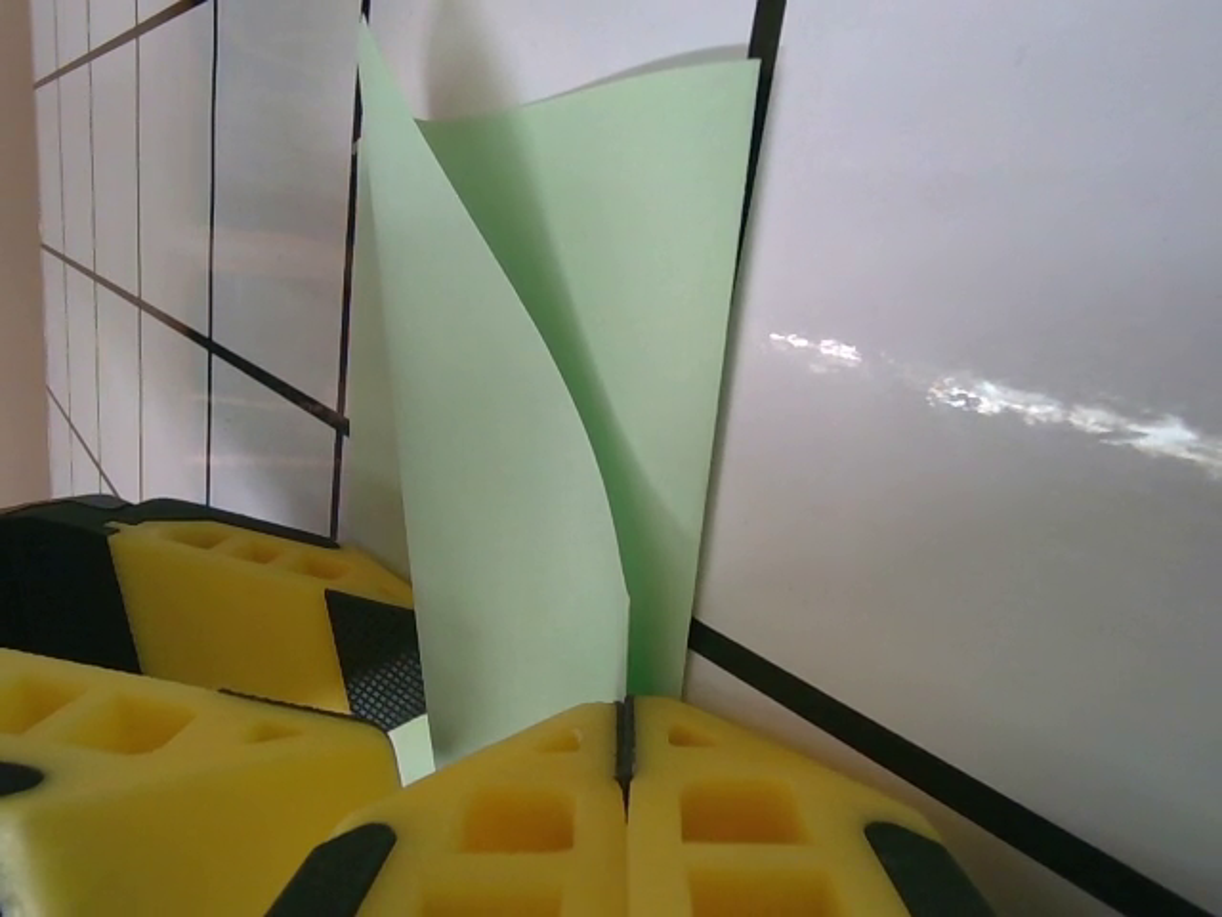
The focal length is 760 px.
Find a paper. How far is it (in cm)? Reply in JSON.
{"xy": [579, 211], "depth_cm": 10.2}
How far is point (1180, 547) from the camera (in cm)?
5.5
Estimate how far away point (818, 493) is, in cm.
7.7
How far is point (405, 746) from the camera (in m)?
0.149
